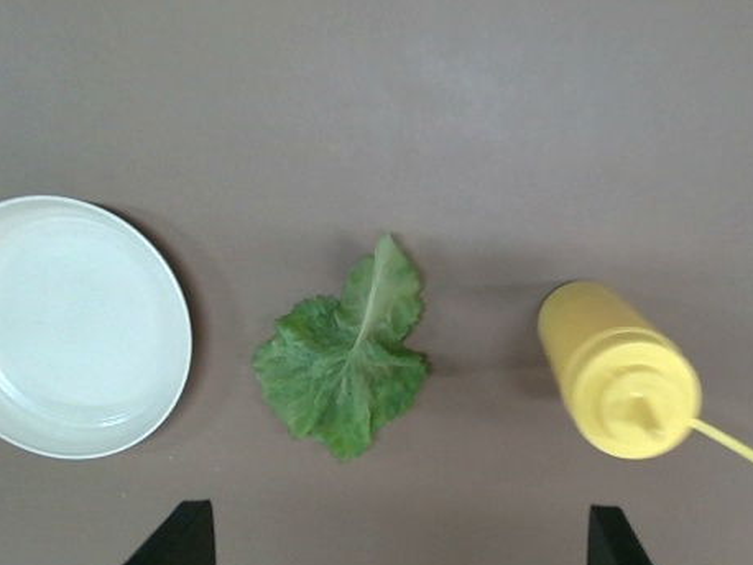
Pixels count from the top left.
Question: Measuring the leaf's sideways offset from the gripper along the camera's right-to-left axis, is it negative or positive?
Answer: positive

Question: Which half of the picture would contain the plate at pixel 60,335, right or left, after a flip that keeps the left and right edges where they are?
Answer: left

